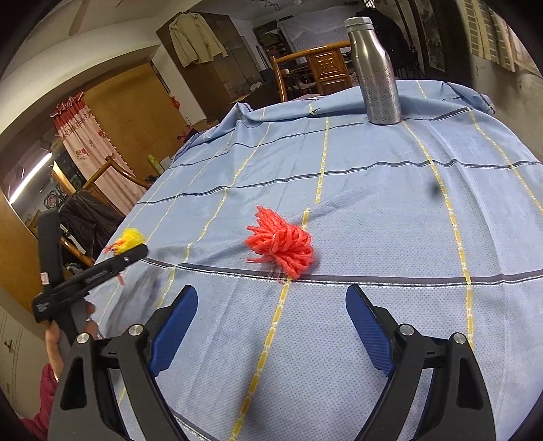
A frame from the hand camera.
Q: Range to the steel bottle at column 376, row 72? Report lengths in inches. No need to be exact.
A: 9 in
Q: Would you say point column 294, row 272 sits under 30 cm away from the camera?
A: Yes
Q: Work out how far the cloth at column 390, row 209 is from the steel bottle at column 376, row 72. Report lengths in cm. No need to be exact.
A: 26 cm
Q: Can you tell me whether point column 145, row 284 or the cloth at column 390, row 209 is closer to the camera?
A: The cloth at column 390, row 209
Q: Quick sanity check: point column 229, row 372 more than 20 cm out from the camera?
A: No
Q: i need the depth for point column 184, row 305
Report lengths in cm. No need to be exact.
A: 10 cm
